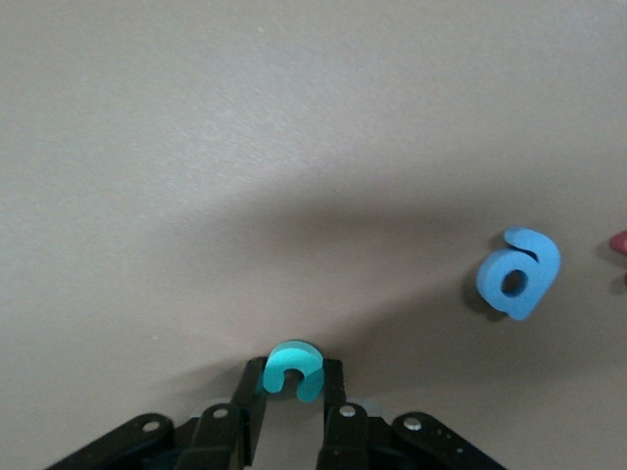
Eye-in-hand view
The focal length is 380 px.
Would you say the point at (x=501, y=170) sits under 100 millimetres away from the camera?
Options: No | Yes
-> No
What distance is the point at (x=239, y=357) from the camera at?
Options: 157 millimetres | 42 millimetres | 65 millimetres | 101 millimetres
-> 157 millimetres
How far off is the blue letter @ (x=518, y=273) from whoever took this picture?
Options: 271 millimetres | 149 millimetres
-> 149 millimetres
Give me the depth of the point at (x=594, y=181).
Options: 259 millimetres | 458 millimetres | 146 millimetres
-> 146 millimetres
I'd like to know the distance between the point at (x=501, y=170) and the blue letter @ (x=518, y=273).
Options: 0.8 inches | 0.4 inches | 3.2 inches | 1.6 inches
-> 1.6 inches
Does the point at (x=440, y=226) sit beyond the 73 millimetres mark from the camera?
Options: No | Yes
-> Yes
